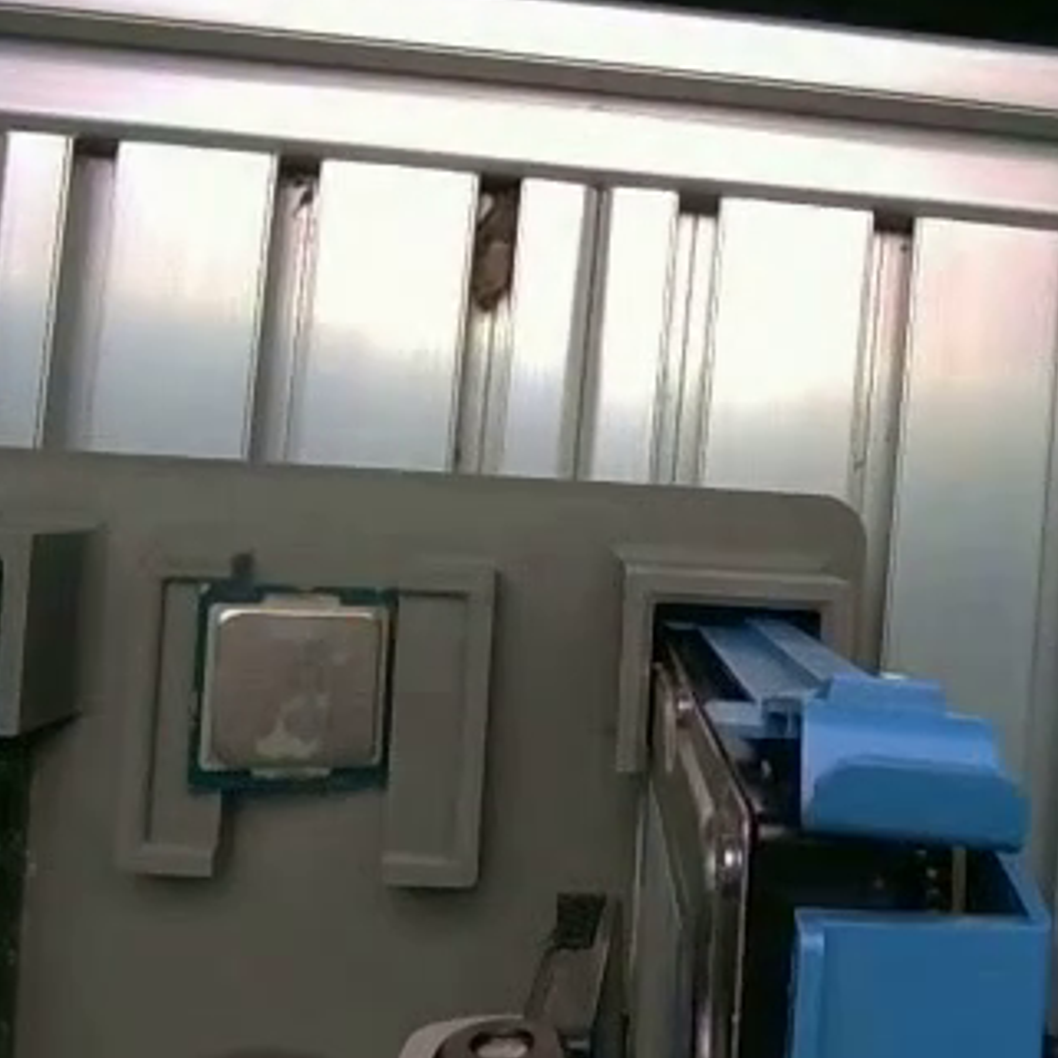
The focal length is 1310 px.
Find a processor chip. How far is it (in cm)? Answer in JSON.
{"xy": [294, 660], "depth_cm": 23.8}
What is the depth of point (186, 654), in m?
0.237
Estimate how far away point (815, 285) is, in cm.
26.7
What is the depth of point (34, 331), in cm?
25.5
